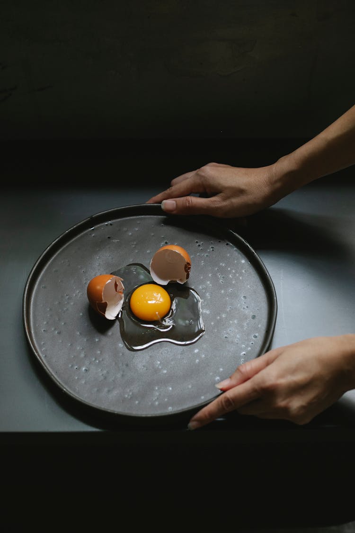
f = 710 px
the gray ceramic plate located at <164, 362> depth - 72.8 cm
depth reading for the brown eggshell located at <170, 265> - 77.4 cm
d(the eggshell half located at <106, 294>, the brown eggshell located at <170, 265>) - 7.9 cm
depth order the point at <254, 84> vs the eggshell half located at <106, 294> - farther - The point at <254, 84>
range to the point at <10, 397> - 73.0 cm
point-to-point distance the point at <254, 84>–the gray ceramic plate located at <164, 362> - 38.7 cm
range to the point at <258, 61> - 87.7 cm
